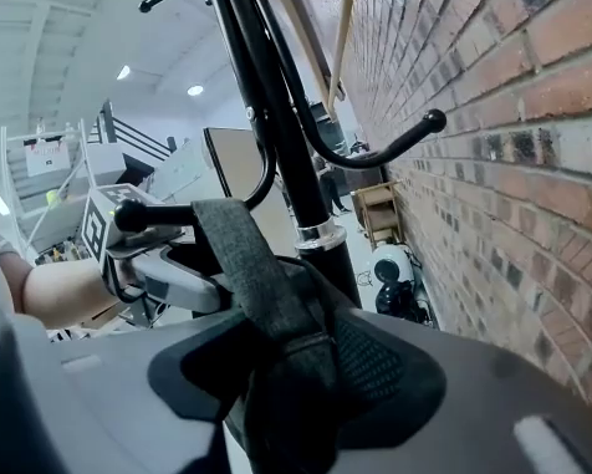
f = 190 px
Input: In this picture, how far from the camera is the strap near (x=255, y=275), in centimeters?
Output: 9.6 cm
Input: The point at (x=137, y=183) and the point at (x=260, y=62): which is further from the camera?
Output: the point at (x=137, y=183)
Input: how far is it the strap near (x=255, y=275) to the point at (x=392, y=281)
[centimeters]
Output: 123.0 cm
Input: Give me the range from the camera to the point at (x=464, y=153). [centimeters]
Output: 33.1 cm
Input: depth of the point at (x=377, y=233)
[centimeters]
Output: 169.6 cm
